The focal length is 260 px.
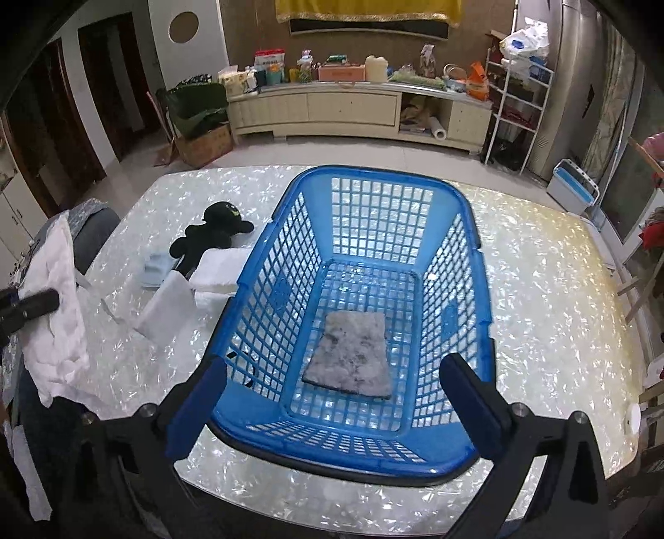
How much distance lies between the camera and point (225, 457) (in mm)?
204

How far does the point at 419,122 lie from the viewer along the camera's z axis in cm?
136.7

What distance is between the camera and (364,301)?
0.30 m

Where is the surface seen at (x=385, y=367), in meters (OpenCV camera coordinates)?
(0.053, 0.087, 0.245)

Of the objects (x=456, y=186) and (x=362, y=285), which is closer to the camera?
(x=362, y=285)

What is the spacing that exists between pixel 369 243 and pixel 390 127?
4.516 feet

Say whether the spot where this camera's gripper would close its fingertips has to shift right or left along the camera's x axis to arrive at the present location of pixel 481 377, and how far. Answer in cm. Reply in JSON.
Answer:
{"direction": "right", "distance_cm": 8.7}

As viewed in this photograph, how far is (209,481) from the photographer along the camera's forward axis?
0.18 meters

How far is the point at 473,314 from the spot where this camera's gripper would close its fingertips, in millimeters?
104

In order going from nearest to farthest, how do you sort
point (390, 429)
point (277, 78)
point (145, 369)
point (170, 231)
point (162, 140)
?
1. point (390, 429)
2. point (145, 369)
3. point (170, 231)
4. point (277, 78)
5. point (162, 140)

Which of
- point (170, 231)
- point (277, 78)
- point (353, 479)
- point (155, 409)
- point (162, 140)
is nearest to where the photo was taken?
point (155, 409)

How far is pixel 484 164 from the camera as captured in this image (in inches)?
50.80

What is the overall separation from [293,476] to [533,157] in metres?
1.99

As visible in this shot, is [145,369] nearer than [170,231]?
Yes

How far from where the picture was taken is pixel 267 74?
1.11 meters

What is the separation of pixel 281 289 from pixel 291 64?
1.62m

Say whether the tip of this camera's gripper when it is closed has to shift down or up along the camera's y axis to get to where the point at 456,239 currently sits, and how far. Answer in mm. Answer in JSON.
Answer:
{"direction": "up", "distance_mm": 76}

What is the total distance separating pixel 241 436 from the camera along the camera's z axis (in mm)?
112

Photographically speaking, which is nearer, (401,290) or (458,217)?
(458,217)

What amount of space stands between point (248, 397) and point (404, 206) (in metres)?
0.24

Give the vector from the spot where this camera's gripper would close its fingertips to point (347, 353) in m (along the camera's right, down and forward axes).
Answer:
(0.014, 0.038, 0.127)

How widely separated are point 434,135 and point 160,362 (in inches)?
66.25

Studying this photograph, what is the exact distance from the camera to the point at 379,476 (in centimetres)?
9.8

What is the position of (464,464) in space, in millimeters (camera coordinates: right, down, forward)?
(69, 96, 95)

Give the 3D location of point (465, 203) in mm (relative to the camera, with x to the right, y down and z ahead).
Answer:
(126, -75, 211)

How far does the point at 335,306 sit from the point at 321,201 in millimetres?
122

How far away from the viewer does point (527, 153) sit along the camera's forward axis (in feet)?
3.76
